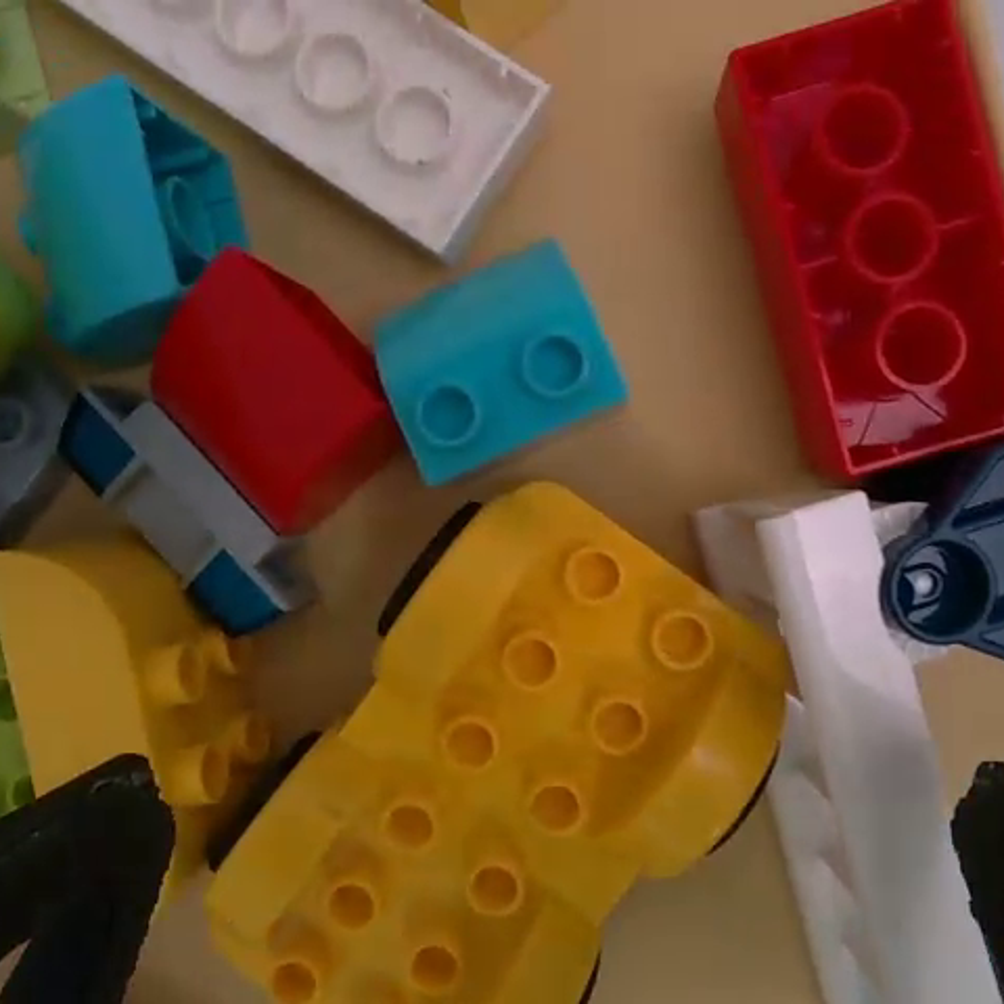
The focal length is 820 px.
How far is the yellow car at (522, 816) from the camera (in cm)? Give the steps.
Physical size ~ 5.1 cm
Endpoints: (360, 701), (625, 890)
Size in the image = sqrt((625 - 360)**2 + (890 - 701)**2) = 325 px
Depth = focal length * physical size / size in the image = 820 * 5.1 / 325 = 12.9 cm
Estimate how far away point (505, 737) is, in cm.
12.7
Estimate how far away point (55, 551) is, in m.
0.124
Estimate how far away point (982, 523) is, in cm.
10.9
